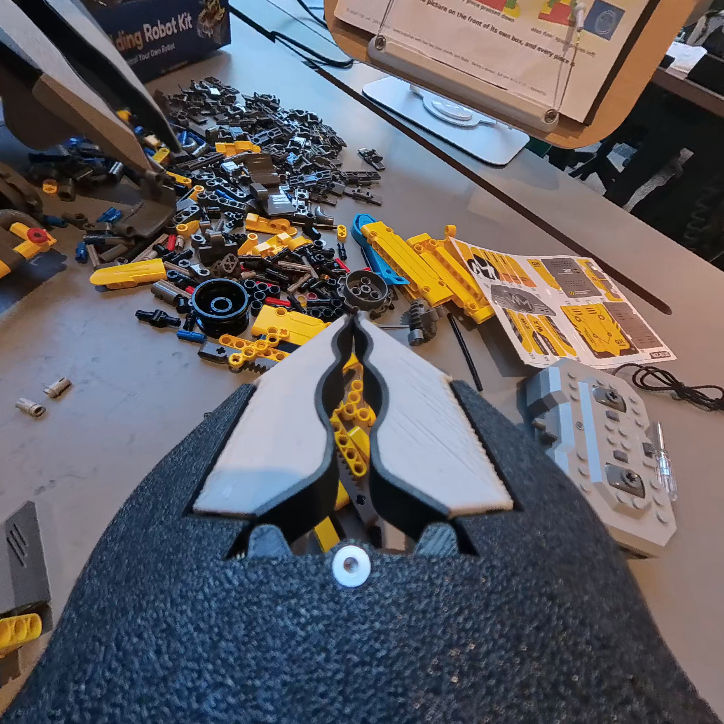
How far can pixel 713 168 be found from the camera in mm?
1209

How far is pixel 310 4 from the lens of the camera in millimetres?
2981

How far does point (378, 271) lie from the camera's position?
0.828 ft

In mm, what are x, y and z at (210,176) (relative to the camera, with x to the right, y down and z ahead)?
(-124, -151, 262)

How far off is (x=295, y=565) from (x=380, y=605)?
14 millimetres

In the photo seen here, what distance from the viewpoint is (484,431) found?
8.2cm

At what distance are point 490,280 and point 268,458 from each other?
24.7 centimetres

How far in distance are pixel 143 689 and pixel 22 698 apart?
1.7 cm

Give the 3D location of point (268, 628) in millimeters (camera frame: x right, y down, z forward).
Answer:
(-13, 36, 46)

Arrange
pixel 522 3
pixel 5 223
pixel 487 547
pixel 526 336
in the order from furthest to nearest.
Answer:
pixel 522 3 > pixel 526 336 > pixel 5 223 > pixel 487 547

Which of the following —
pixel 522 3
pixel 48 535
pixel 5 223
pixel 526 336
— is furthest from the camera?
pixel 522 3

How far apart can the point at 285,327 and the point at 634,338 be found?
301 millimetres

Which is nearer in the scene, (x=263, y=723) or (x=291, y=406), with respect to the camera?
(x=263, y=723)

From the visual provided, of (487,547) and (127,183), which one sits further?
(127,183)

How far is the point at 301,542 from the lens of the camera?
0.152 meters

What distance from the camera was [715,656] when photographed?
172 mm

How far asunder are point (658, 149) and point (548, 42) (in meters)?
1.732

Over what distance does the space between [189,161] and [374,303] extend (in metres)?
0.205

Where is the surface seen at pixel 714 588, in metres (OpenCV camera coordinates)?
(0.195, 0.125, 0.192)

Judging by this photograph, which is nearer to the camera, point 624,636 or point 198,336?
point 624,636

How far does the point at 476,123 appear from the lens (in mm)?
466

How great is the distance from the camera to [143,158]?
20.7 cm

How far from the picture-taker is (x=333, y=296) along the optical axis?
232mm
